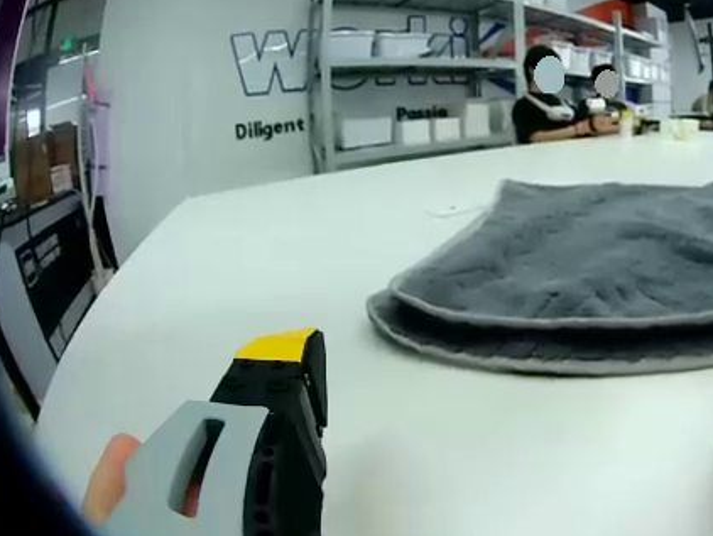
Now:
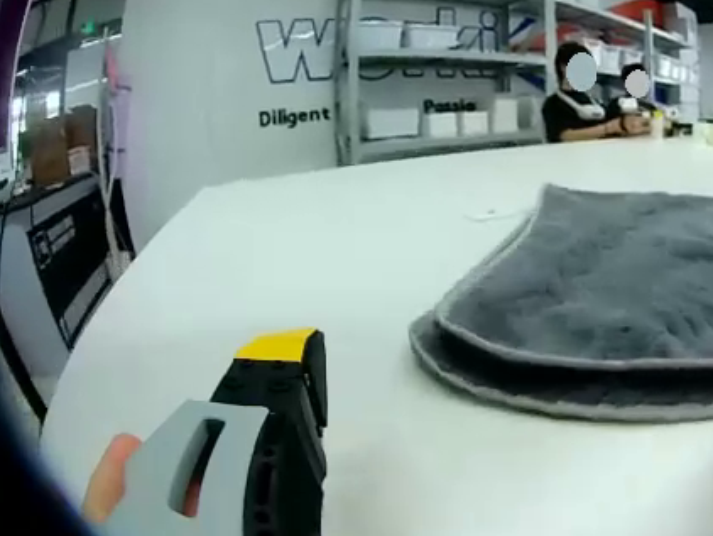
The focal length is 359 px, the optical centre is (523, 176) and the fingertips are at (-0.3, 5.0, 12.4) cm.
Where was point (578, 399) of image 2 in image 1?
[510, 354]
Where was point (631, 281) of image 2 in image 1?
[569, 257]
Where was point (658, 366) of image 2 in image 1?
[583, 324]
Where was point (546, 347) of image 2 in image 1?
[484, 310]
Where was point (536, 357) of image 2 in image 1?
[474, 317]
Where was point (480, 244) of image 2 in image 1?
[440, 235]
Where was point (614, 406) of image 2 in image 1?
[542, 360]
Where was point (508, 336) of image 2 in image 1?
[451, 303]
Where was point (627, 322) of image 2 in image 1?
[557, 289]
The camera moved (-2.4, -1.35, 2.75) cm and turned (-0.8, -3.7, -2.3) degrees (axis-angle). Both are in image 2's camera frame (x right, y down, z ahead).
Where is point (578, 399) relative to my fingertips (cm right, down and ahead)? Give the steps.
Same point in image 1: (510, 354)
Lens distortion: too large to triangulate
Estimated depth ≈ 13.6 cm
Right of the camera ≈ 2.5 cm
Down from the camera ≈ 9.9 cm
Offset = (right, down, depth) − fingertips = (2.5, 9.9, 13.6) − (-0.3, 5.0, 12.4) = (2.8, 4.9, 1.2) cm
Between the fingers? no
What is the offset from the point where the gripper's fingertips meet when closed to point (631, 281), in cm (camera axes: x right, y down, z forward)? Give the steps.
Same point in image 1: (569, 257)
Lens distortion: too large to triangulate
Estimated depth ≈ 22.8 cm
Right of the camera ≈ 7.3 cm
Down from the camera ≈ 7.1 cm
Offset = (right, down, depth) − fingertips = (7.3, 7.1, 22.8) − (-0.3, 5.0, 12.4) = (7.6, 2.1, 10.4) cm
Between the fingers? no
